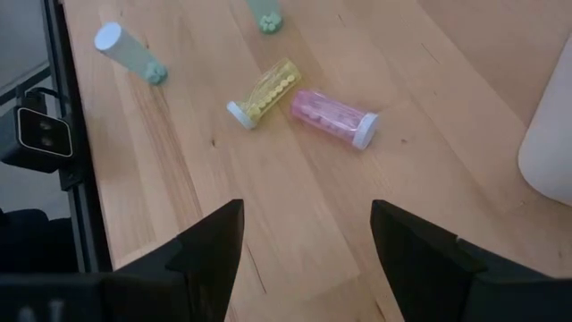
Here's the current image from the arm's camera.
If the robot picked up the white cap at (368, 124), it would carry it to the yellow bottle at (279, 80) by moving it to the left in the frame.
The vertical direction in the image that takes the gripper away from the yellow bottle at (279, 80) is down.
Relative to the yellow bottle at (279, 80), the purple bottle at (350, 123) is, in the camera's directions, 5 centimeters right, 4 centimeters down and 4 centimeters back.
